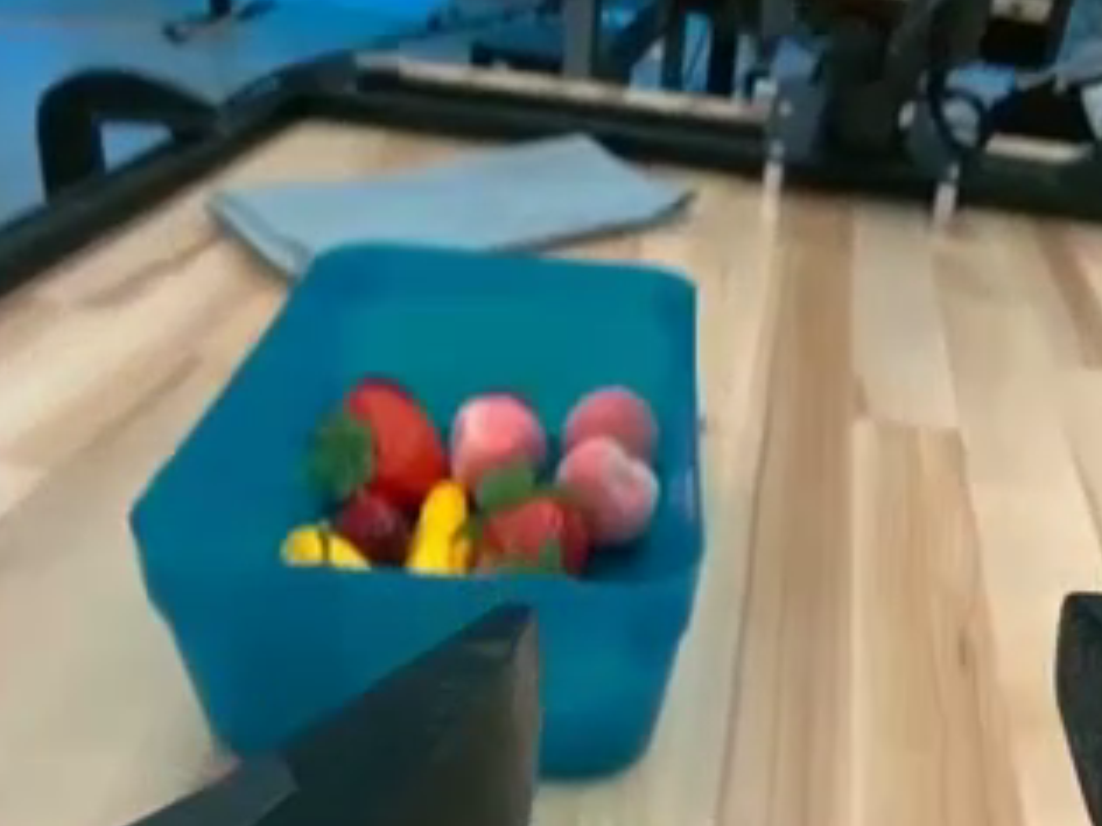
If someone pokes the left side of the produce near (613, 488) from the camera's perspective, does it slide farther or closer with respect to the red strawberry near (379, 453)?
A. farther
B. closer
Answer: A. farther
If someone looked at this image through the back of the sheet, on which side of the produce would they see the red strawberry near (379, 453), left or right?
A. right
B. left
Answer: A. right
